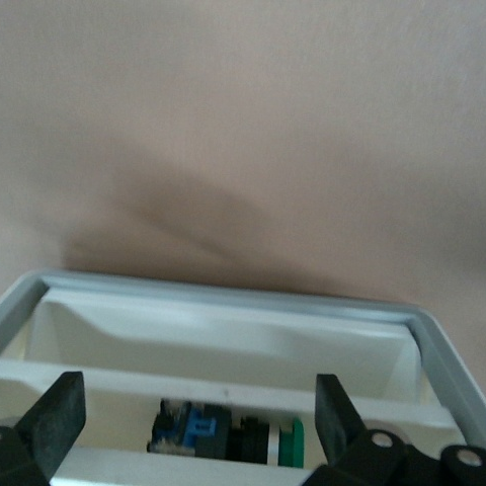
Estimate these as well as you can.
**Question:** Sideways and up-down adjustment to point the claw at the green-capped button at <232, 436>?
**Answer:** Right 0.6 inches, down 1.4 inches

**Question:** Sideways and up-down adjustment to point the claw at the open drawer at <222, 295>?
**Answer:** Right 0.3 inches, up 0.8 inches

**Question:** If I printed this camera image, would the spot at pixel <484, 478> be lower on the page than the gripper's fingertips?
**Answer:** Yes

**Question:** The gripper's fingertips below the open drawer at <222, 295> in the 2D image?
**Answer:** Yes

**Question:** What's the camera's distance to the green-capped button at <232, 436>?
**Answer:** About 7.8 inches

